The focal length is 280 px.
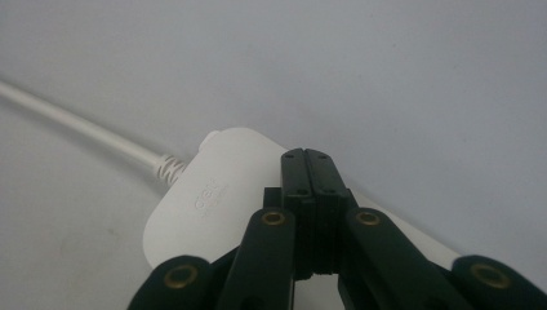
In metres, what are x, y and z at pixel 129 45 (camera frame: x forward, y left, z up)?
(0.171, 0.088, 0.067)

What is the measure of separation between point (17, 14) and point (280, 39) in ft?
0.552

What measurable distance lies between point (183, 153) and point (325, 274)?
0.100 m

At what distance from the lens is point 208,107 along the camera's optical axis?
0.158m

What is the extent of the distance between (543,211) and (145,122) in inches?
8.44

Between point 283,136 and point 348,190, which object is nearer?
point 348,190

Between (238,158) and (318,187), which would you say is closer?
(318,187)

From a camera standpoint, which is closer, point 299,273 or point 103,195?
point 299,273

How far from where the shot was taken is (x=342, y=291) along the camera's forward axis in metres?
0.074

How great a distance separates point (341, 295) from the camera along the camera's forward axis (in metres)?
0.075

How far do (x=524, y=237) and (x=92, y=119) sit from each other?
0.234 meters

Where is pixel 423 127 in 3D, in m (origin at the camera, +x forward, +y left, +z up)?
(0.156, -0.084, 0.015)

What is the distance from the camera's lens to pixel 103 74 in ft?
0.540

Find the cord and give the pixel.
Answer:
[83,129]

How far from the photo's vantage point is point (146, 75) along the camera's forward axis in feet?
0.539

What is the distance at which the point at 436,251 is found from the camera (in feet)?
0.296

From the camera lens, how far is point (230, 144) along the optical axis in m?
0.118

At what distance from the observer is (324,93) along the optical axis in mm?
162
